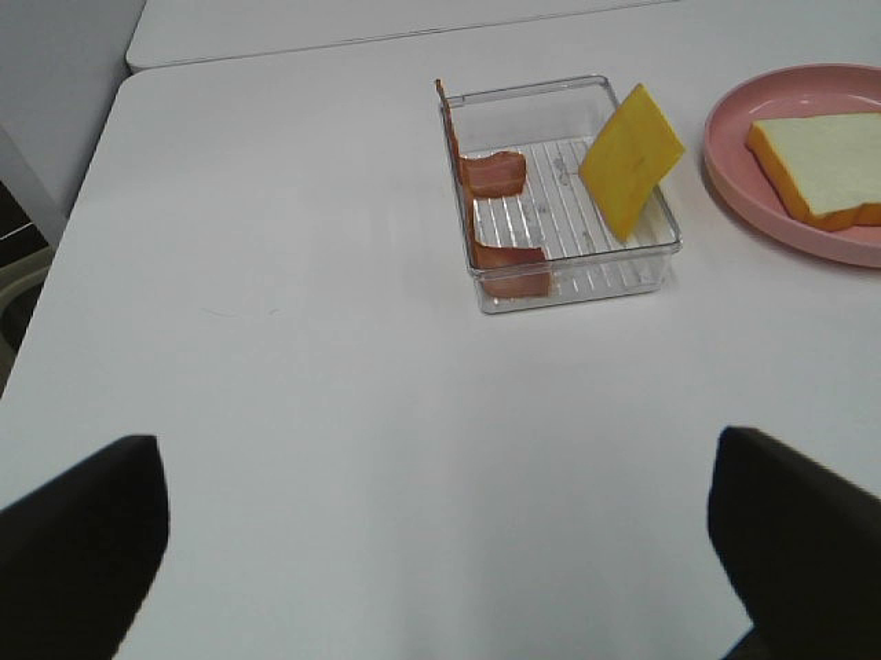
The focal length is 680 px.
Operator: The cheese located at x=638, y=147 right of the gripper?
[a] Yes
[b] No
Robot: [a] Yes
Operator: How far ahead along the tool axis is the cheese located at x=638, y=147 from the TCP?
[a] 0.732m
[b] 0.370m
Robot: [b] 0.370m
